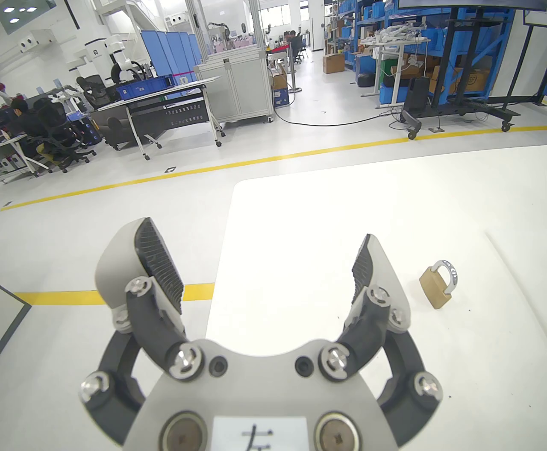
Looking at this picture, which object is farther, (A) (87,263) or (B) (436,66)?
(B) (436,66)

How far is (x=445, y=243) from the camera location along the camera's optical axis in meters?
0.316

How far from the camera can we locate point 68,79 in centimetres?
417.3

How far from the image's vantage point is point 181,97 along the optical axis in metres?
2.521

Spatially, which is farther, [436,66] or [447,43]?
[436,66]

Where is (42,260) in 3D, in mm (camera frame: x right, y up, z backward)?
(-1878, -293, -1591)

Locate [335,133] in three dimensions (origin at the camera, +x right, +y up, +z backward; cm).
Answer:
(82.5, 109.5, -240.1)

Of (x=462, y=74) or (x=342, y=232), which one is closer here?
(x=342, y=232)

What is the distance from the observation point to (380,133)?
2208 millimetres

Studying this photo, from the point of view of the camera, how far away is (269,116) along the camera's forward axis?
312.6 centimetres

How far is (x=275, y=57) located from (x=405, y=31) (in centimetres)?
313.4

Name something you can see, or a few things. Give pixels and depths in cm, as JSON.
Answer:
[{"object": "lock", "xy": [439, 284], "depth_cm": 24.4}]

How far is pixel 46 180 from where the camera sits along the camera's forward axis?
307.8cm

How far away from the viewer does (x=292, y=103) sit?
371.9cm

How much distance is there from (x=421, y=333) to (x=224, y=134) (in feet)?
10.398

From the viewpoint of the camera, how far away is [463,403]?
18.4 cm

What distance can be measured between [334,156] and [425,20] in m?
2.850

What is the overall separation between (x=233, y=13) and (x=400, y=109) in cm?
252.6
